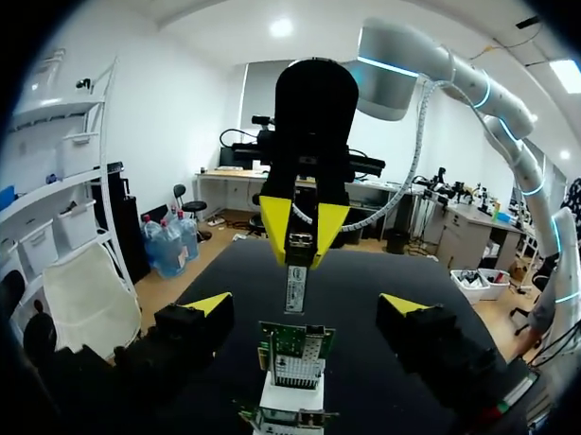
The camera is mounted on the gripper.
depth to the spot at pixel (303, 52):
82.7 in
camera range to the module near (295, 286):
5.2 in
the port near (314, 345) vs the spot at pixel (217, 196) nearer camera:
the port near (314, 345)
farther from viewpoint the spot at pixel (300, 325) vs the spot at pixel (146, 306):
the spot at pixel (146, 306)
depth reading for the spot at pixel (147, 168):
67.1 in
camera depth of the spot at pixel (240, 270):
18.5 in
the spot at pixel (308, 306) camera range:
14.3 in
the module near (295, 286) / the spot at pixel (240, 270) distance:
14.6 in
